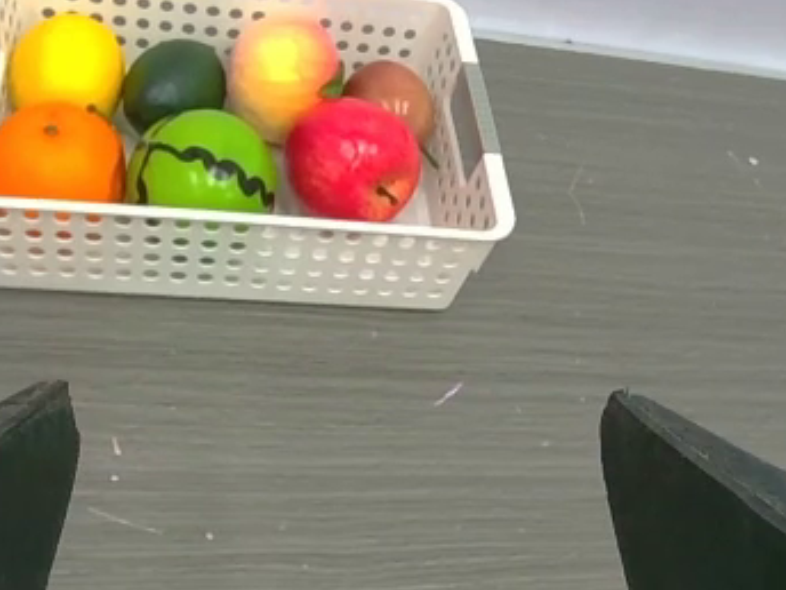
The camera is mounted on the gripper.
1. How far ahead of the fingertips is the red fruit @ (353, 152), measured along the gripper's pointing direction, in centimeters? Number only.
31
